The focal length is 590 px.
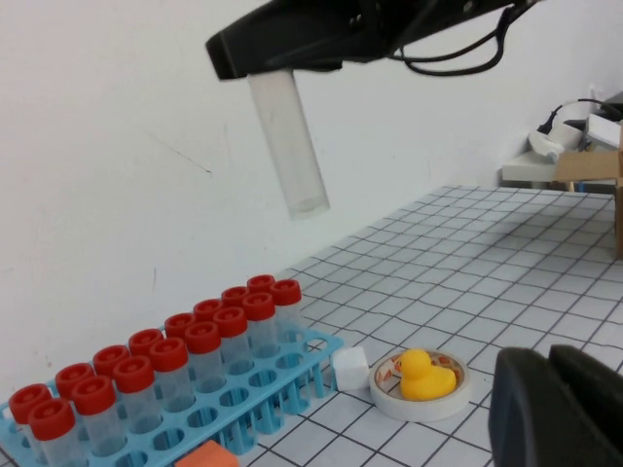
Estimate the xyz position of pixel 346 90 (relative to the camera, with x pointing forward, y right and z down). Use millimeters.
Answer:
(943, 51, -236)

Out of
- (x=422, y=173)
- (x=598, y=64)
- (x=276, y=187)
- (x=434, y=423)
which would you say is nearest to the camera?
(x=434, y=423)

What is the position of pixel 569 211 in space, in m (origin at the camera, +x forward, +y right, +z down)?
(1.003, 0.430, -0.046)

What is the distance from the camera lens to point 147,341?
19.77 inches

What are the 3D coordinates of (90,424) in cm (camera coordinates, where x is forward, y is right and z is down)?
(44.2, -16.6, 13.8)

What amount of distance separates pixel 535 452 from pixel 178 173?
2.335 ft

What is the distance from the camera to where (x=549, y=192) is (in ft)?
3.716

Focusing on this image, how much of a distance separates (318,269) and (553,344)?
386mm

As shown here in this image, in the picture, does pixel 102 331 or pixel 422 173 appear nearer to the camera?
pixel 102 331

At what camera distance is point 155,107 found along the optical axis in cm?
70.9

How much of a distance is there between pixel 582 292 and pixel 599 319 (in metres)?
0.073

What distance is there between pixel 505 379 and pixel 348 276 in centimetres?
75.7

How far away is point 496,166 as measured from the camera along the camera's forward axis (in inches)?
54.15

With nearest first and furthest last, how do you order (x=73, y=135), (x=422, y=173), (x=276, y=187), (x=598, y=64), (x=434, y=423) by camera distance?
(x=434, y=423) < (x=73, y=135) < (x=276, y=187) < (x=422, y=173) < (x=598, y=64)

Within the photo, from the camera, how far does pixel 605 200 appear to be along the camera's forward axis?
3.384 feet

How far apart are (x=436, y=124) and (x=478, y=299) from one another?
51.8 cm

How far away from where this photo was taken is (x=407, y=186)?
1134 millimetres

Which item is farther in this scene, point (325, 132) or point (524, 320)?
point (325, 132)

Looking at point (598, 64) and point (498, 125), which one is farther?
point (598, 64)

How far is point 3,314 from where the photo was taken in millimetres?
622

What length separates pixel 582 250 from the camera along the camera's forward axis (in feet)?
2.739

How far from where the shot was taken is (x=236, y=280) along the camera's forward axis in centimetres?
85.2

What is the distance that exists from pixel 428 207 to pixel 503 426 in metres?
1.055
